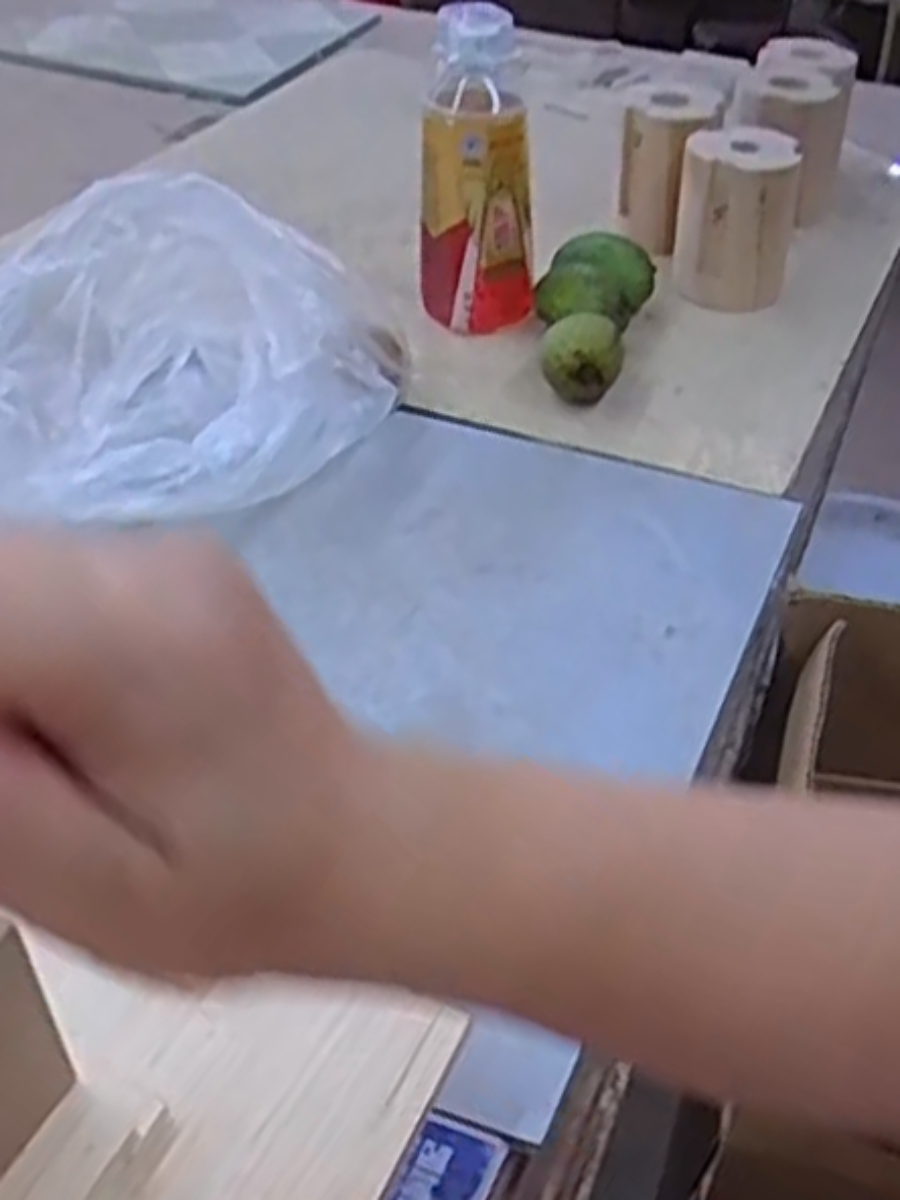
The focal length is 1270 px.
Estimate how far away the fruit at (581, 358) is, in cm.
79.0
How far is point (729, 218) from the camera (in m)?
0.86
